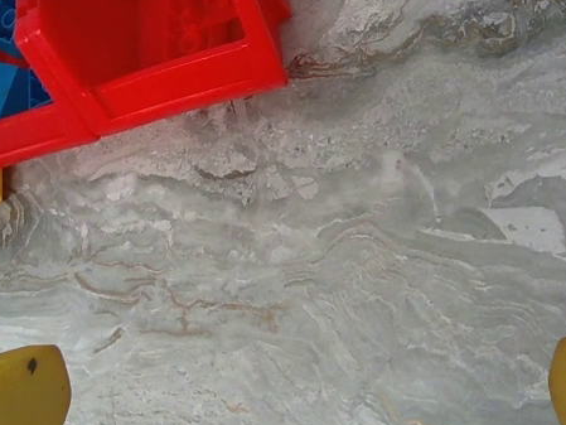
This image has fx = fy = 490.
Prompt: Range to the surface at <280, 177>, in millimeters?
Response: 271 millimeters

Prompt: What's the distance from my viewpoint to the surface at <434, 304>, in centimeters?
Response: 22.9 centimeters

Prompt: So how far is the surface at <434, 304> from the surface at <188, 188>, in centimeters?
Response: 15.3 centimeters

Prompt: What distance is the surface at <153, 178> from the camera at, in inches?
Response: 12.0 inches

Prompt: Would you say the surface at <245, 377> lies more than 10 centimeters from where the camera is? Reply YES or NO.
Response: YES

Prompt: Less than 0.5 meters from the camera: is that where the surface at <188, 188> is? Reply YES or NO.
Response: YES

